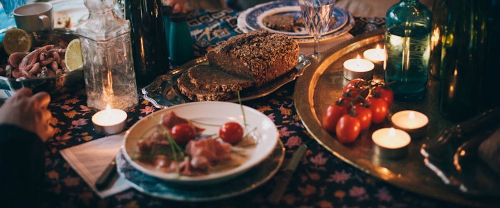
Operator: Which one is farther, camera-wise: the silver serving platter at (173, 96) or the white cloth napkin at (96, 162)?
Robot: The silver serving platter lies farther out.
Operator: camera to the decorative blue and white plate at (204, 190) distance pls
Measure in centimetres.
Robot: Roughly 103.8 centimetres from the viewpoint.
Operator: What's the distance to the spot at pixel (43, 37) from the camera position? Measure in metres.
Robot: About 1.450 metres from the camera.
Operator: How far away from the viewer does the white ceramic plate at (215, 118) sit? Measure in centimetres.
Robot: Roughly 118.7 centimetres.
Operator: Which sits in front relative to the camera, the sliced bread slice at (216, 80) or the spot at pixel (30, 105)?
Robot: Pretty sure it's the spot at pixel (30, 105).
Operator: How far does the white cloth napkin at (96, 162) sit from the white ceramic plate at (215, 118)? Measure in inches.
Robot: Somewhere around 8.1 inches.
